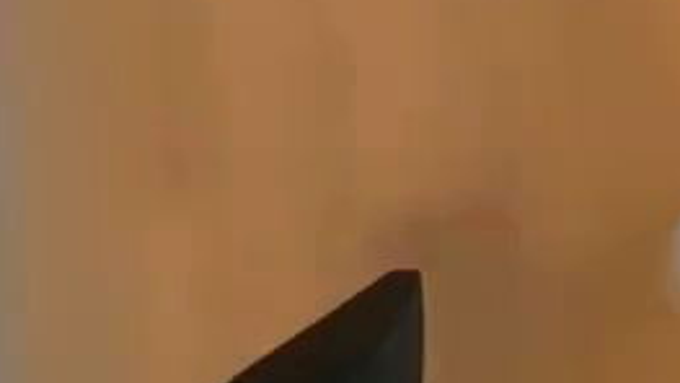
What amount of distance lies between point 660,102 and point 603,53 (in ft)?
0.07

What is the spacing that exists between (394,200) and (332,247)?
0.83 inches

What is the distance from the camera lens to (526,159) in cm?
22.7

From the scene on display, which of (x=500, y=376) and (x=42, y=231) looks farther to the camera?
(x=42, y=231)

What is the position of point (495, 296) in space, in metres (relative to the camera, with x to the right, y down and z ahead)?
(0.041, 0.028, 0.222)

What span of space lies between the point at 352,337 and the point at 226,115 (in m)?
0.18

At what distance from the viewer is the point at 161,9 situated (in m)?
0.27

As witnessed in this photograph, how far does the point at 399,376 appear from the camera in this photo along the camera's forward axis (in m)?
0.09

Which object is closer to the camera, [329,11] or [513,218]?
[513,218]

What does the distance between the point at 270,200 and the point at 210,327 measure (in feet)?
0.12

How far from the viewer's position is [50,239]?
26.4cm

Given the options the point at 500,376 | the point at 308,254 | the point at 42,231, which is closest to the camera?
the point at 500,376

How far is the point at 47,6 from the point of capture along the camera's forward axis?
28.2cm

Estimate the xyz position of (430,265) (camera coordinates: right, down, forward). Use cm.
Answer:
(2.5, 2.0, 22.9)

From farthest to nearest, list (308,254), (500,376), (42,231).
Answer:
(42,231) → (308,254) → (500,376)

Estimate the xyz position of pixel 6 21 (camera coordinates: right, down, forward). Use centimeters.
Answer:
(-9.9, -5.2, 28.5)

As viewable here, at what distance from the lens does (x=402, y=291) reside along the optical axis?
100mm

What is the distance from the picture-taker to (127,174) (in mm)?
261

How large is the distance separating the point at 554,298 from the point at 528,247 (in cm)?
1.5

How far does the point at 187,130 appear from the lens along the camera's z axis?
0.26 meters

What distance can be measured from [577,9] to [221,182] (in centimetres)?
11.3

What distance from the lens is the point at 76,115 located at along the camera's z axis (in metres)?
0.27
